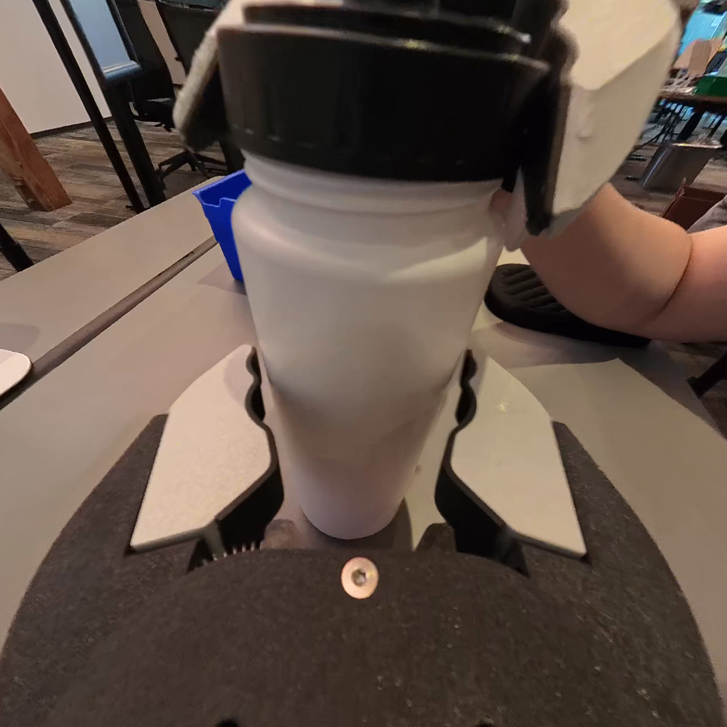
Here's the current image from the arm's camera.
Comparing how far point x=324, y=176 and point x=478, y=390 are from the camera, the farther is point x=478, y=390.
By my estimate, point x=284, y=405 is 11.2 centimeters from the camera.
Point x=544, y=650 sits 4.2 centimeters from the camera.
Point x=680, y=134 appears at a camera distance of 310.5 centimeters.
The actual distance between point x=544, y=650 and point x=284, y=405 is close to 9.1 centimeters.
By my estimate, point x=56, y=481 is 20.4 centimeters from the camera.
The depth of point x=712, y=470 is 23.6 centimeters.
